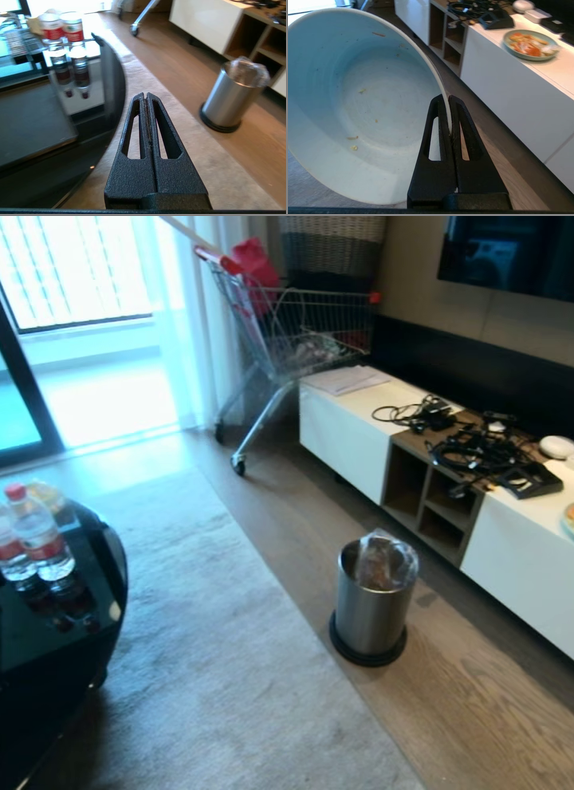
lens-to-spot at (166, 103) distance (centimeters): 114
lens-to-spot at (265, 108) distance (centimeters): 117
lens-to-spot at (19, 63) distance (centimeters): 55
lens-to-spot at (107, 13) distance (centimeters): 195
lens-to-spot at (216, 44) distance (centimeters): 138
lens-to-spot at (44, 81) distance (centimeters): 50
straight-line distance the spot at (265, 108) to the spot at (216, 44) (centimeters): 52
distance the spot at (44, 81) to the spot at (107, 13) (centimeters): 170
